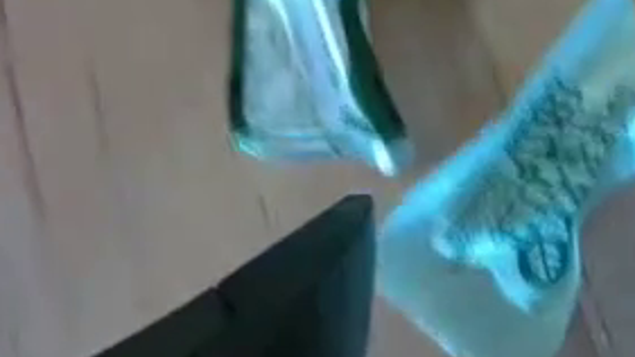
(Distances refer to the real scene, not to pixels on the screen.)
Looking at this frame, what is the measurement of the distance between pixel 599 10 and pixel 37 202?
0.101 metres

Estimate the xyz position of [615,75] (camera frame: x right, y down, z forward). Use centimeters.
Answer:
(4.5, -1.5, 10.4)

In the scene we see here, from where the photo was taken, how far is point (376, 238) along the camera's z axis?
0.108 meters

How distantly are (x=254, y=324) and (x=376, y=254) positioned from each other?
0.124 ft

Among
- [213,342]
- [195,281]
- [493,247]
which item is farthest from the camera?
[195,281]

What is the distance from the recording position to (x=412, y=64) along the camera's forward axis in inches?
4.82

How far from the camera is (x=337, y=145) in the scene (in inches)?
4.65

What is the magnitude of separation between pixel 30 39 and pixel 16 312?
0.158 feet

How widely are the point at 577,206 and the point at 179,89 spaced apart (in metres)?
0.071

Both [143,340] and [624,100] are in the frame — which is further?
[624,100]

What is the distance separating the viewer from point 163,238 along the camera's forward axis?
0.426ft

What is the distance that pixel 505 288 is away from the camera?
10.0cm

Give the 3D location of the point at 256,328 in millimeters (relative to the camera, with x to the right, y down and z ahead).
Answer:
(-5, 14, 71)

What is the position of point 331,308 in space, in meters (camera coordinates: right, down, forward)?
(0.002, 0.014, 0.084)

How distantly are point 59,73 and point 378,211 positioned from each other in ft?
0.208

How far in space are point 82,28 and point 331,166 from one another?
5.4cm

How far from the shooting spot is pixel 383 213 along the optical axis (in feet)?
0.394

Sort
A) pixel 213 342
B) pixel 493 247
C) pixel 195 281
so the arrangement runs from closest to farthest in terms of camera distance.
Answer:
1. pixel 213 342
2. pixel 493 247
3. pixel 195 281

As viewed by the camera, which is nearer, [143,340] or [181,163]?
[143,340]

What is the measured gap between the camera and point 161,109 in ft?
0.438

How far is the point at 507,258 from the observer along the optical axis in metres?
0.100

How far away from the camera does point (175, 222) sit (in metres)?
0.130
